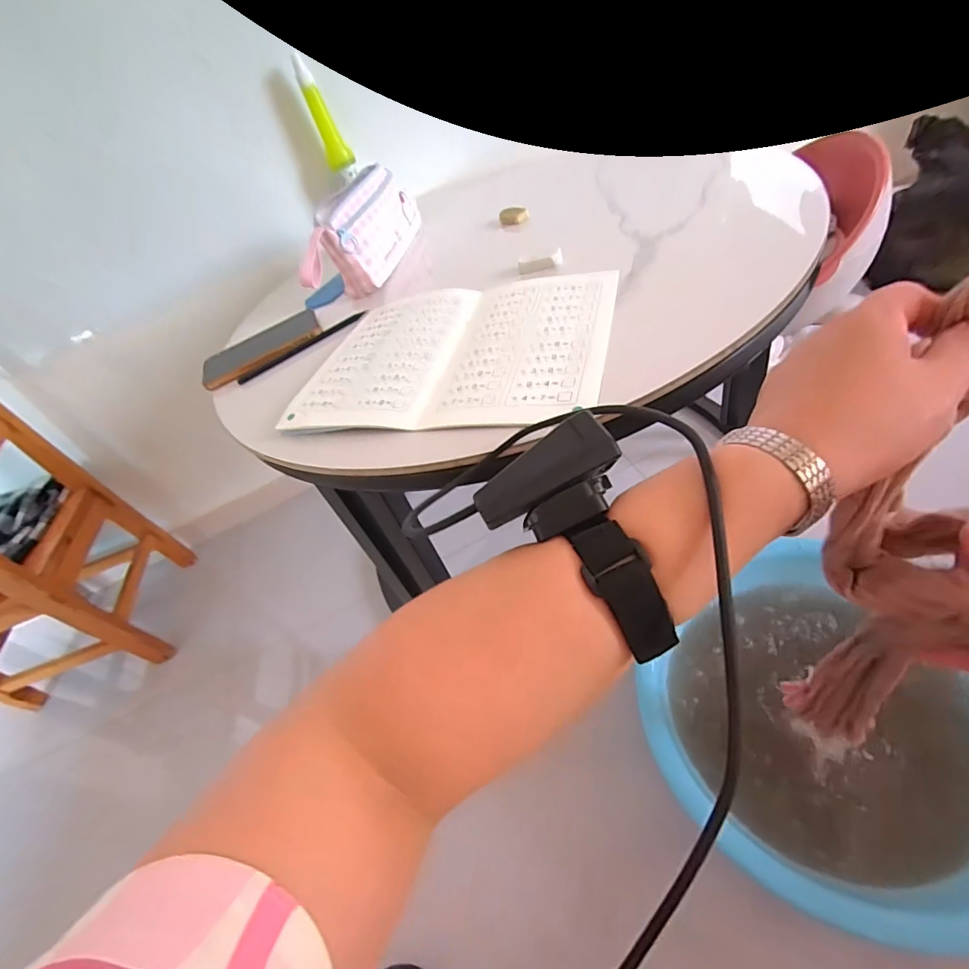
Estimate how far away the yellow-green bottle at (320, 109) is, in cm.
70.8
